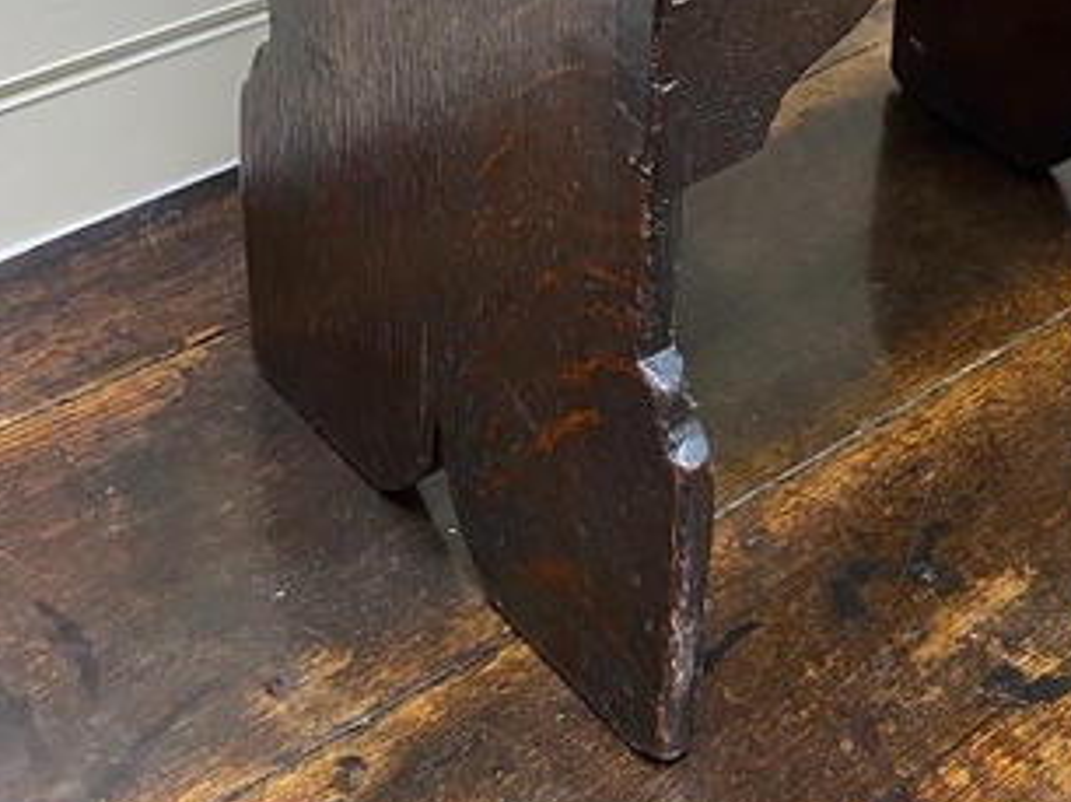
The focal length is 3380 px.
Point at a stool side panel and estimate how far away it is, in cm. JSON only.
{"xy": [474, 61], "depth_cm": 105.1}
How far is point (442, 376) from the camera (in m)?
1.122
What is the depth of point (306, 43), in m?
1.135
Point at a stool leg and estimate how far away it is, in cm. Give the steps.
Position in the image: (586, 446)
Endpoints: (530, 117), (628, 740)
Apparent size = √((628 - 530)² + (740 - 117)²) = 631 px
True size ≈ 19.8 cm
Depth = focal length · true size / apparent size = 3380 · 19.8 / 631 = 106.1 cm
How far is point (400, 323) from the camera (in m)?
1.135
